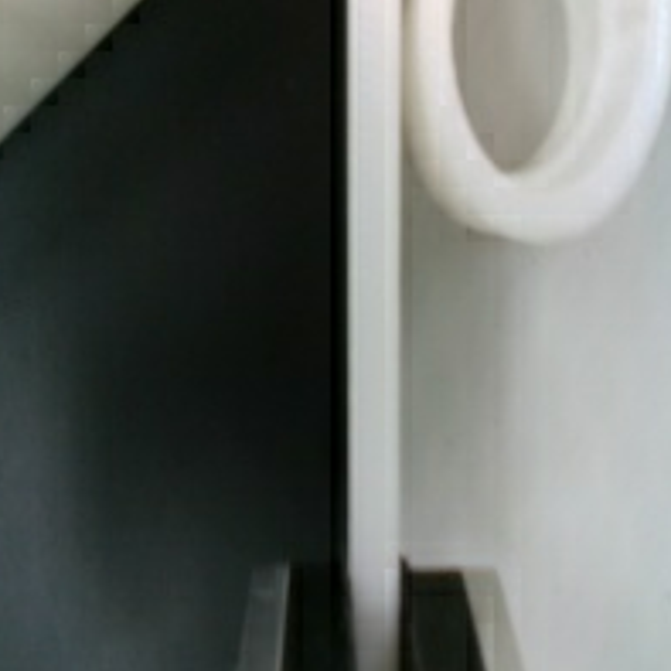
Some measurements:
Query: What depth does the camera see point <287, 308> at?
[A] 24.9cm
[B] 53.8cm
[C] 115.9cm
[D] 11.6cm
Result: D
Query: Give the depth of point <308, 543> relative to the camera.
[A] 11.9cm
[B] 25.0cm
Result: A
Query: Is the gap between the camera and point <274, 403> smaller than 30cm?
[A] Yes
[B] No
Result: A
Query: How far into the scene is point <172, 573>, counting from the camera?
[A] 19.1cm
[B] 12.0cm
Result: B
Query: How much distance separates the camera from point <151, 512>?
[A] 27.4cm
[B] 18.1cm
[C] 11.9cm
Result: C
